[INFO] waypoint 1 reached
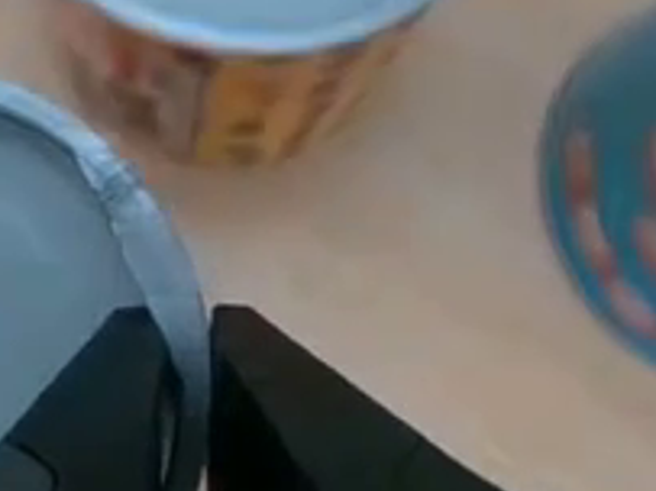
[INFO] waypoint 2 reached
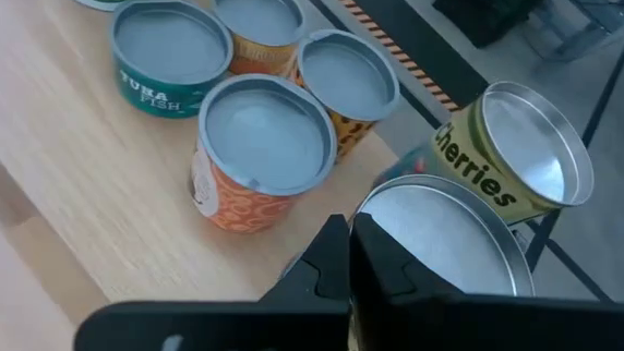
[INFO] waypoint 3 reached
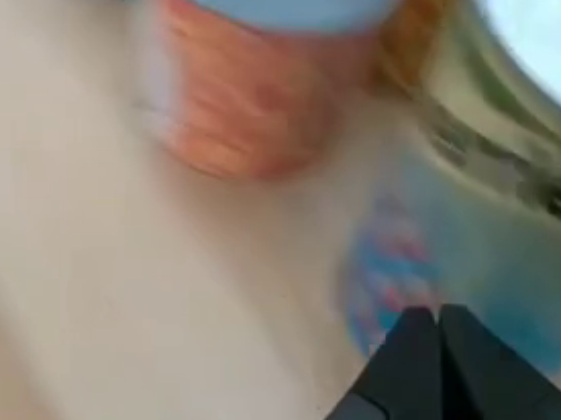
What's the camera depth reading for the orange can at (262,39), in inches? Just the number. 6.5
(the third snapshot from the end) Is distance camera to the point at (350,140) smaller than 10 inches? yes
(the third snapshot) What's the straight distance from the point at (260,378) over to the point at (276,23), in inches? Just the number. 4.7
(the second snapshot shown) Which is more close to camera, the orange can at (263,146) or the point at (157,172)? orange can at (263,146)
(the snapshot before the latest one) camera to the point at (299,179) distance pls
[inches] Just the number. 6.3
